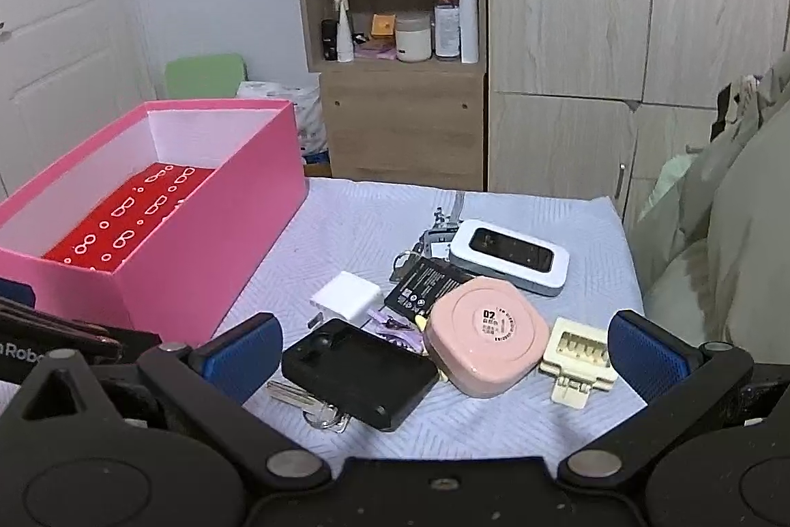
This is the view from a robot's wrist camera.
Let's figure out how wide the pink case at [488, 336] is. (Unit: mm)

74 mm

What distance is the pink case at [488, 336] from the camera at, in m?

0.311 m

